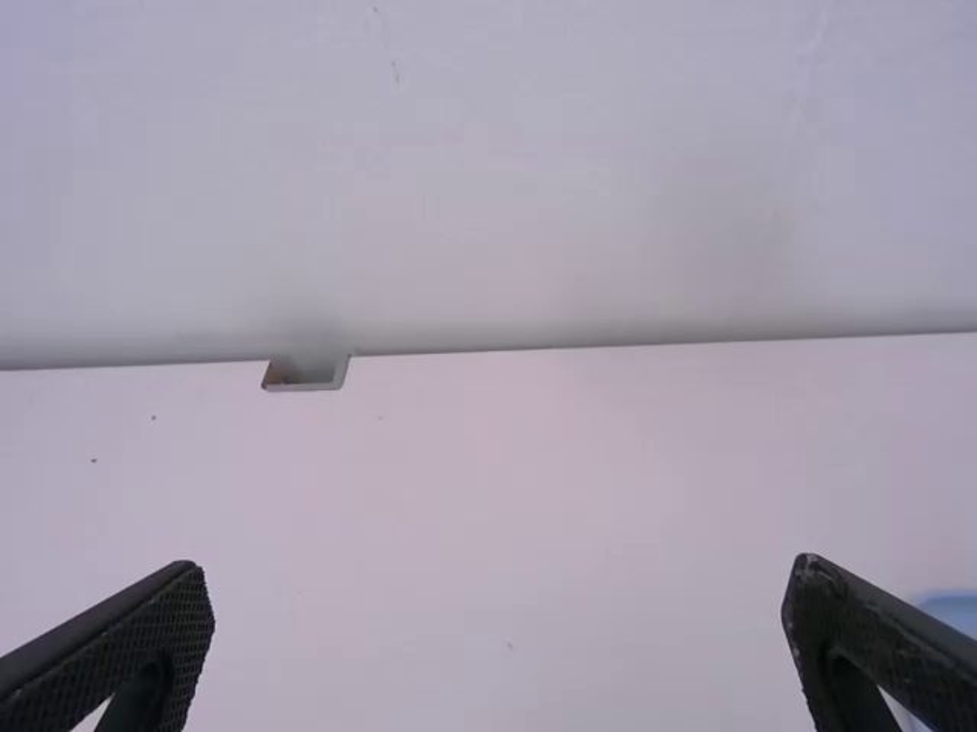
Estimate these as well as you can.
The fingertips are 24.0 cm off the tabletop.
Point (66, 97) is 20.8 cm above the tabletop.
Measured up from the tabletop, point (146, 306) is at 4.6 cm.
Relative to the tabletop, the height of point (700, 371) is 0.0 cm.
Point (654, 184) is 12.4 cm above the tabletop.
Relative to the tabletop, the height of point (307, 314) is 3.0 cm.
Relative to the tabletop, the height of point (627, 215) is 10.3 cm.
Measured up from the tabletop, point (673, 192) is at 11.8 cm.
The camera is 33.4 cm above the tabletop.
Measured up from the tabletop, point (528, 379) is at 0.0 cm.
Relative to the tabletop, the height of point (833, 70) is 18.4 cm.
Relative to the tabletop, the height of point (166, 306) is 4.5 cm.
